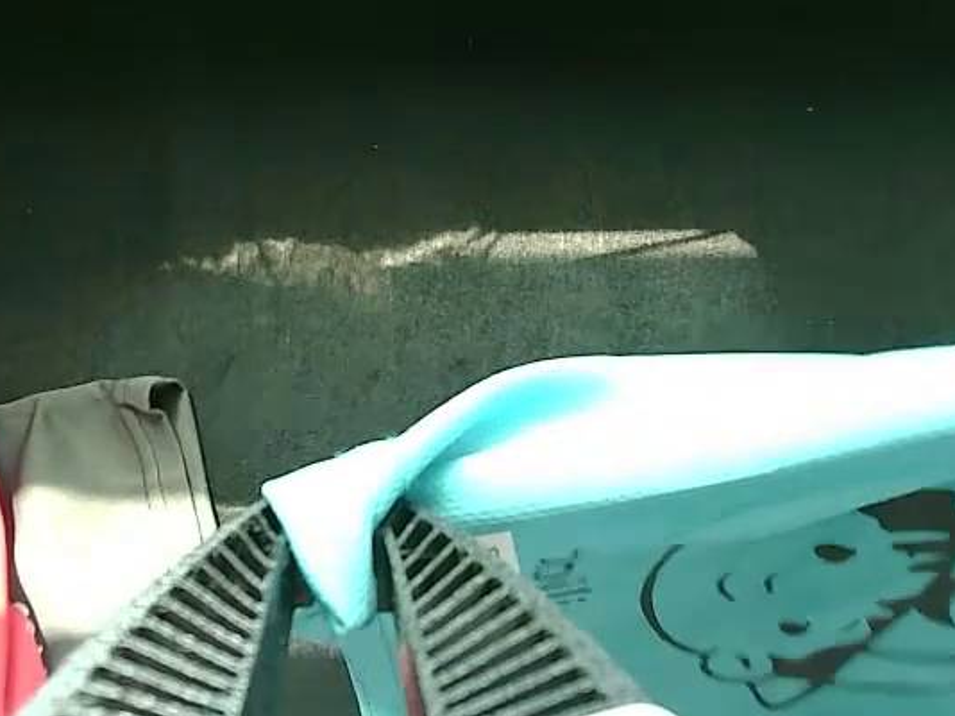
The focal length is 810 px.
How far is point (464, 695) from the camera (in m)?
0.087
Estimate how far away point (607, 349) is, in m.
0.334
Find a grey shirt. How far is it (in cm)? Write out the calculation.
Pixel: (97, 491)
Endpoints: (13, 540), (208, 488)
Span in pixels = √((208 - 13)² + (540 - 488)²) = 202 px
Physical span ≈ 7.3 cm
Depth = focal length · physical span / span in pixels = 810 · 7.3 / 202 = 29.3 cm
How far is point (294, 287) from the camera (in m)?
0.345
